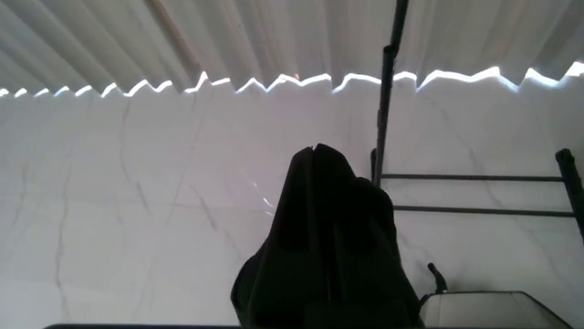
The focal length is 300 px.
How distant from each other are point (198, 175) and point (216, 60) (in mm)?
593

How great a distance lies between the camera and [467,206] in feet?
3.730

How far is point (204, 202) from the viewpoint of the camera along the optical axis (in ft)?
4.399

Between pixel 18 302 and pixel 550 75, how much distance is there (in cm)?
249.6

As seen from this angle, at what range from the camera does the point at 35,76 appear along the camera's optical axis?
5.772 ft

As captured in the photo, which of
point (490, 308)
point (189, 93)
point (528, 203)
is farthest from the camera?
point (189, 93)

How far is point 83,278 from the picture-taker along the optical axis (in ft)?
4.090

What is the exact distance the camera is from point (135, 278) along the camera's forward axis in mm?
1214

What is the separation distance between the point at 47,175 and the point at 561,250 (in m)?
2.329

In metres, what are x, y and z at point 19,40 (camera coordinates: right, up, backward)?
(-1.419, 0.655, -1.524)

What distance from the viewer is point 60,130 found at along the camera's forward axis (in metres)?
1.715

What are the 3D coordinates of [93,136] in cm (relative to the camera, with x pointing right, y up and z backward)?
(-111.1, 16.5, -164.5)

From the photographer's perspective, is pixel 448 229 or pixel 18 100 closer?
pixel 448 229

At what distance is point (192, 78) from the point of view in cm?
164.0

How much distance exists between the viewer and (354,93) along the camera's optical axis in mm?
1471

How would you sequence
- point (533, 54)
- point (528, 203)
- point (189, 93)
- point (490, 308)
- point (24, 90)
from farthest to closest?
point (24, 90) > point (189, 93) > point (533, 54) > point (528, 203) > point (490, 308)

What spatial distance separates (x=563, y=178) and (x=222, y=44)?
152.1 cm

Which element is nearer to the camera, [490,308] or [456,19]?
[490,308]

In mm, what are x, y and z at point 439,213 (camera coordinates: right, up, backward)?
(574, -184, -1141)

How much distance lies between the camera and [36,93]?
1.901 meters

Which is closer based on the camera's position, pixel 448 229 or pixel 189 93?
pixel 448 229

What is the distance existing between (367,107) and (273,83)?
1.686 ft

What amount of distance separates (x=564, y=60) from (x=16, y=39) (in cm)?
261.0
